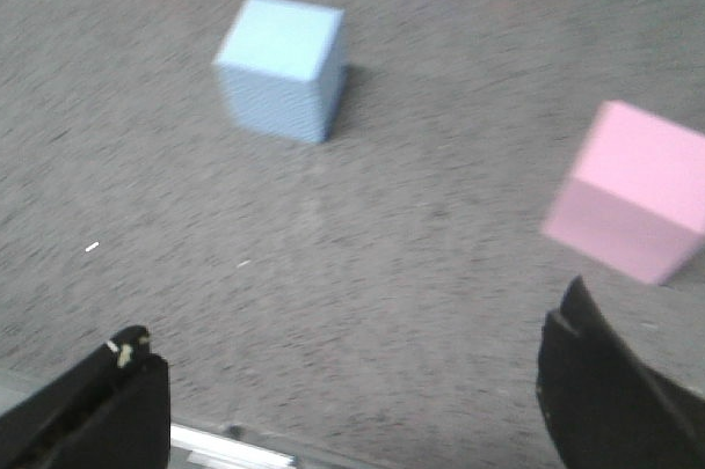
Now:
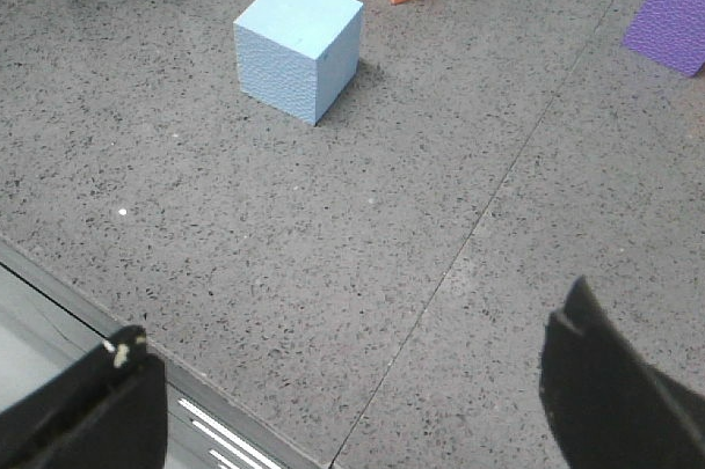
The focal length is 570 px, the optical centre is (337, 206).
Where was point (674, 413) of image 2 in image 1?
on the gripper
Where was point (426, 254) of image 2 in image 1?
[270, 207]
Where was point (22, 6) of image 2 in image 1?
out of view
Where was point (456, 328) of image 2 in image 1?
[312, 264]
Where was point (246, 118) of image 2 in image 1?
[64, 134]
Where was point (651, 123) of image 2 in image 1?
[451, 23]
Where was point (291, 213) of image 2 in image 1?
[131, 211]
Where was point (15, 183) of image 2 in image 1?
out of view
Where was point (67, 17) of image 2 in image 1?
out of view
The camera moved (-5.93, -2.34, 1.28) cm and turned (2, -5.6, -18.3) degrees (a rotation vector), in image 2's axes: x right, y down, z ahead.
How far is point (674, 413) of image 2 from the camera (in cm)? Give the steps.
Match in image 1: it moves with the camera, so can't triangulate
Estimated depth ≈ 7.7 cm
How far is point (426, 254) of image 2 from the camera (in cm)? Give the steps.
Match in image 1: (270, 207)
Lens distortion: small
Corrected for the turn = (270, 207) rotated by (-2, 5.6, 18.3) degrees = (325, 214)
Disparity in x = 325 - 426 = -101 px
Pixels from centre = 325 - 337 = -12 px
Depth = (focal length * move right - pixels from centre * move ahead) / disparity = (570 * (-5.93) - (-12) * 1.28) / (-101) = (-3380.1 - (-15.36)) / (-101) = -3364.74 / (-101) = 33.3 cm
